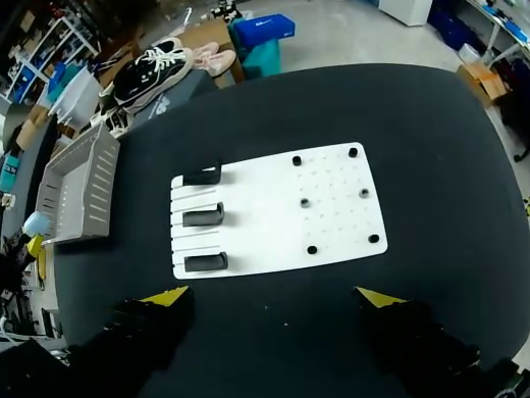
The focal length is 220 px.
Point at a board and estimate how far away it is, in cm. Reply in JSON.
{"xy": [270, 200], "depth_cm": 28.6}
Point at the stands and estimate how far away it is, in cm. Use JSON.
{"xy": [205, 214], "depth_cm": 27.1}
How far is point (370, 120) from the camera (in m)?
0.299
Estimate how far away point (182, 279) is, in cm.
28.4
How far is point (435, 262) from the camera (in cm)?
23.6
